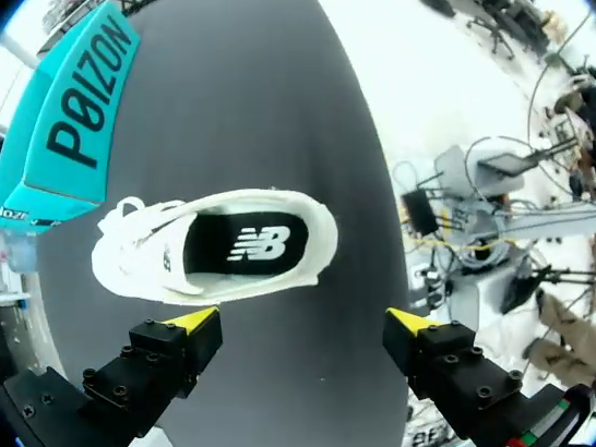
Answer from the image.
- Work out which of the surface at column 457, row 315 and the surface at column 169, row 349 is closer to the camera.
- The surface at column 169, row 349
- Am I right that the surface at column 473, row 288 is closer to the camera than the surface at column 462, row 85, or not? (yes/no)
- Yes
- In this image, is the surface at column 264, row 62 over 200 mm away from the camera? (yes/no)
- Yes
- Depth to the surface at column 211, row 157, please.
- About 259 mm
- Camera distance of the surface at column 381, row 405?
- About 224 mm
- Determine the distance from the surface at column 211, row 157 to the surface at column 381, row 405.
- About 393 mm
